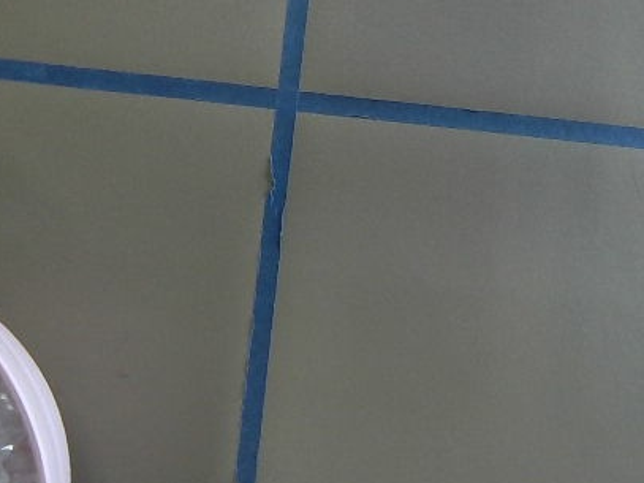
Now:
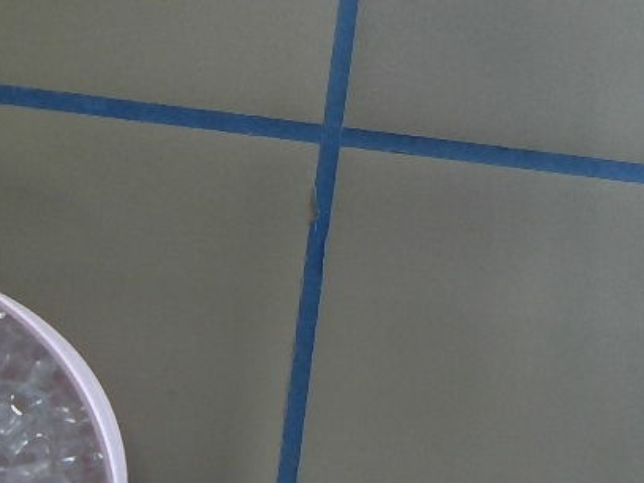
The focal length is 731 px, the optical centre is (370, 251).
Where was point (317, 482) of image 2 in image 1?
[278, 466]
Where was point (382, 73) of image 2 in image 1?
[340, 32]
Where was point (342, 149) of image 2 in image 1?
[299, 115]
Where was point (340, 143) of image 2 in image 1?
[297, 108]
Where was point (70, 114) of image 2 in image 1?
[8, 82]
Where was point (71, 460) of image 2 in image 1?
[10, 448]
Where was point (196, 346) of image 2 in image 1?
[148, 325]
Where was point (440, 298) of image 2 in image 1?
[405, 271]
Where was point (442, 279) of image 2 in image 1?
[407, 251]
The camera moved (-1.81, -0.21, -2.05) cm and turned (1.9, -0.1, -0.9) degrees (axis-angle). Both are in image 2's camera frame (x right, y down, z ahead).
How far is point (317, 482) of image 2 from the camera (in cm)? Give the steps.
In image 1: (278, 466)
Lens distortion: small
With the camera's turn undone = (278, 466) rotated by (-1.9, 0.1, 0.9) degrees = (275, 491)
Parallax in x = 275 − 317 = -42 px
Pixels from centre = 275 − 370 = -95 px
Depth = (focal length × move right − pixels from centre × move ahead) / parallax = (731 × (-1.81) − (-95) × (-2.05)) / (-42) = (-1323.11 − 194.75) / (-42) = -1517.86 / (-42) = 36.1 cm
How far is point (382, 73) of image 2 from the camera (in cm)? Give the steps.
In image 1: (340, 32)
Lens distortion: small
With the camera's turn undone = (340, 32) rotated by (-1.9, 0.1, 0.9) degrees = (345, 58)
Parallax in x = 345 − 382 = -37 px
Pixels from centre = 345 − 370 = -25 px
Depth = (focal length × move right − pixels from centre × move ahead) / parallax = (731 × (-1.81) − (-25) × (-2.05)) / (-37) = (-1323.11 − 51.25) / (-37) = -1374.36 / (-37) = 37.1 cm
